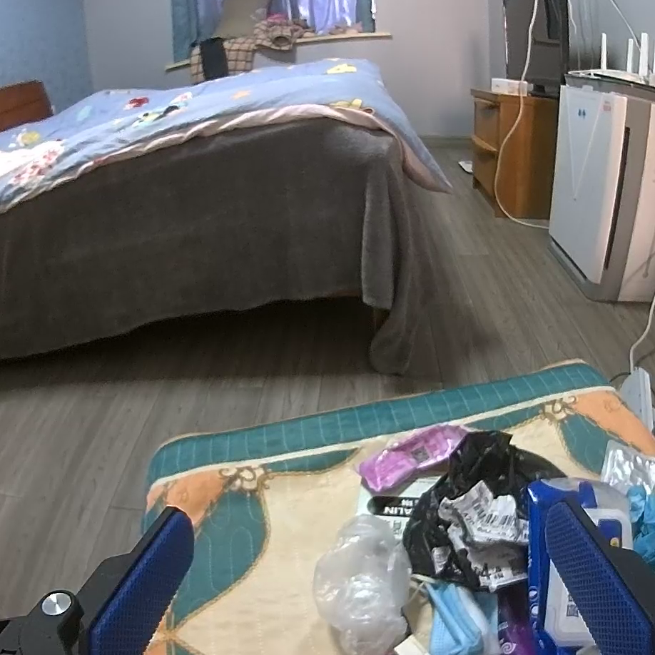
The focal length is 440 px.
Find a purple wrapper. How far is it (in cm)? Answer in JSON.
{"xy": [407, 457], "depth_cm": 37.4}
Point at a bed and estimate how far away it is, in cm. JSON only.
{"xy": [143, 199], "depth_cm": 71.2}
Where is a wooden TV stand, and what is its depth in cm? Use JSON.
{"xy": [514, 142], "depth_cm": 135.5}
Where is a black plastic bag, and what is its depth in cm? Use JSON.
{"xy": [471, 493], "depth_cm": 30.7}
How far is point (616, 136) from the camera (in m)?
0.79
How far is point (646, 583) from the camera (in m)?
0.07
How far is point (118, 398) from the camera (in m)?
0.85
